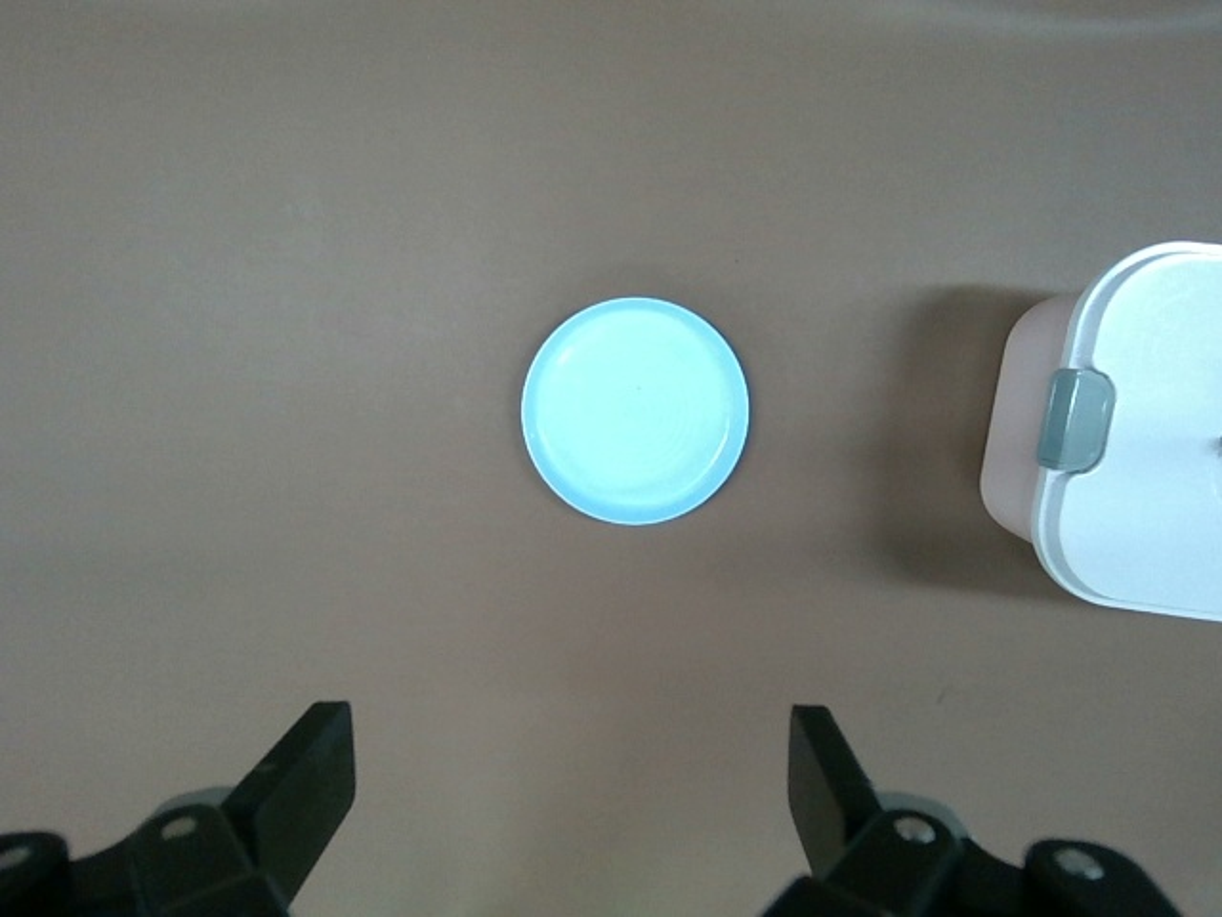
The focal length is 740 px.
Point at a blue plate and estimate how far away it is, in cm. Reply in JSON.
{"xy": [634, 396], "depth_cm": 61.5}
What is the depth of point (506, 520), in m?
0.638
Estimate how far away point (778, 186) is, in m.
0.599
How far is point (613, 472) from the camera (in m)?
0.624
